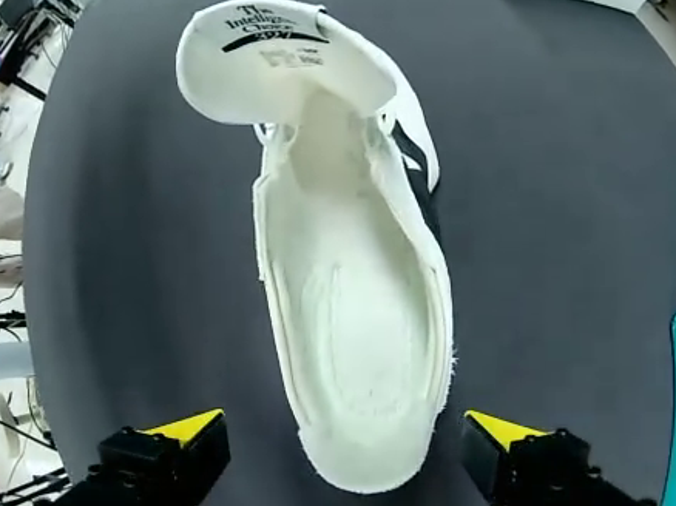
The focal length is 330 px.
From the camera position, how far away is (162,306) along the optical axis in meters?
0.234

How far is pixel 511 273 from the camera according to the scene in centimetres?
20.3

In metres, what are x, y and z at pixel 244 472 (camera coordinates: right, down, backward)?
(-0.075, 0.168, -0.202)

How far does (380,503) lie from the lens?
0.607ft

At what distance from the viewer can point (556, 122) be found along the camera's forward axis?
0.720ft

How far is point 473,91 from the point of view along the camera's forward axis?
233 mm

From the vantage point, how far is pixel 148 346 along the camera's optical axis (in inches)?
9.06

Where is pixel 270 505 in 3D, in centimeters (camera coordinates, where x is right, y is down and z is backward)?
(-5.6, 19.6, -19.5)

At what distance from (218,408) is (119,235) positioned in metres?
0.182

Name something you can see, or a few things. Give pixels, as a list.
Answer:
- white shoe [352, 275]

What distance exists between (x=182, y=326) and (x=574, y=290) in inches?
11.90

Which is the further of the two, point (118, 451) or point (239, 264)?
point (239, 264)

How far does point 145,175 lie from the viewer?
26.1 centimetres

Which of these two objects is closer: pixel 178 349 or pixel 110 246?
pixel 178 349

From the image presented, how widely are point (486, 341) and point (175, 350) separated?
23.4 cm

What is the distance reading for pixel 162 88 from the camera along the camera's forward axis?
0.925ft

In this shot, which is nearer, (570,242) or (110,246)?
(570,242)

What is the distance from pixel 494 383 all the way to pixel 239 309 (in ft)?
0.620
